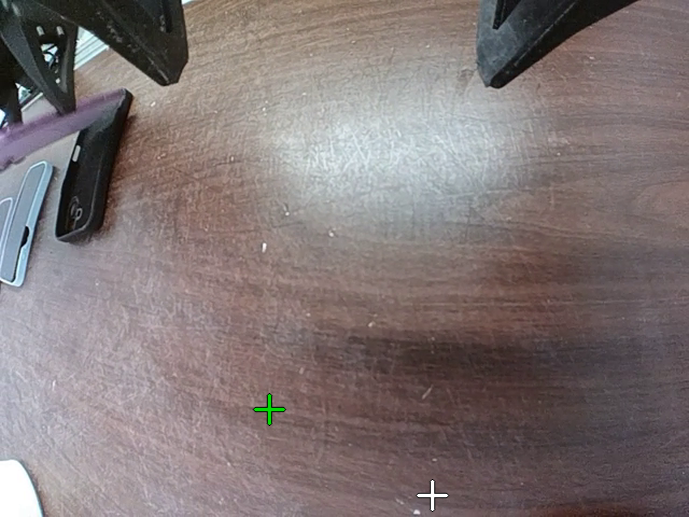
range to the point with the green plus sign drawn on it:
16.6 cm
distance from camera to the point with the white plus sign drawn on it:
12.9 cm
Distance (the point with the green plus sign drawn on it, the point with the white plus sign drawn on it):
8.8 cm
